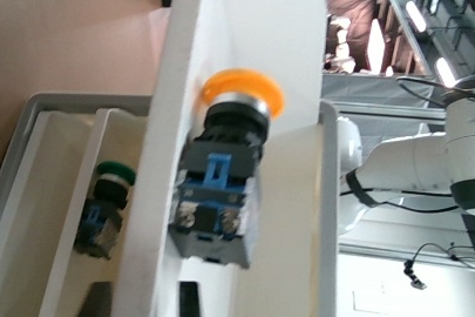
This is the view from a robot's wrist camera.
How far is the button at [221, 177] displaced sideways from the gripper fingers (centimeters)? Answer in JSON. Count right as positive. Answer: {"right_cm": 2.8}
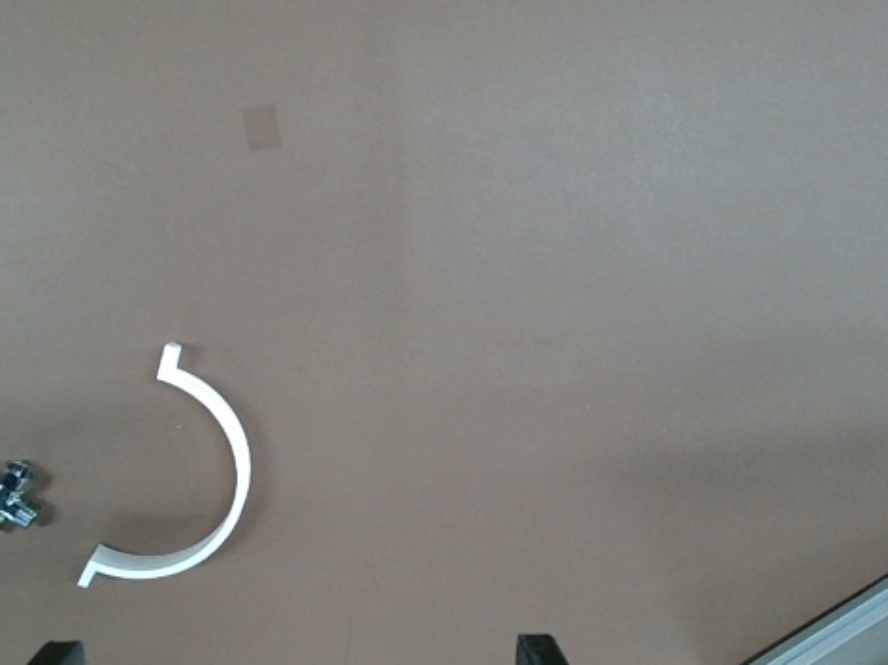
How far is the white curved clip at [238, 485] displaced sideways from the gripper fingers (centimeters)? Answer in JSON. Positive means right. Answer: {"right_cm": -7.3}
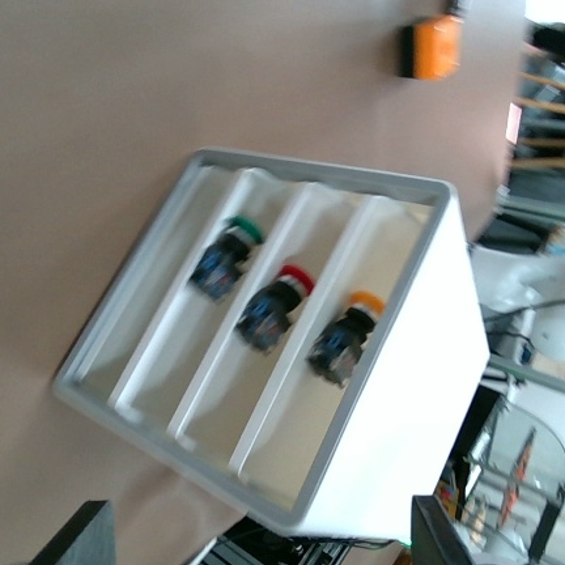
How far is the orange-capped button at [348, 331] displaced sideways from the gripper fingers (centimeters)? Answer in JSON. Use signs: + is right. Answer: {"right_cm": 5.2}
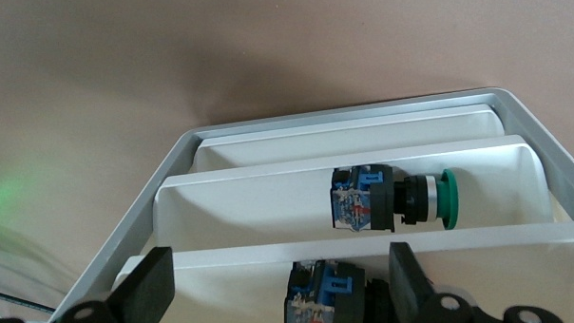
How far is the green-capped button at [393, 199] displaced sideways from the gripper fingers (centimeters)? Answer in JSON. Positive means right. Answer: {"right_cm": 6.3}
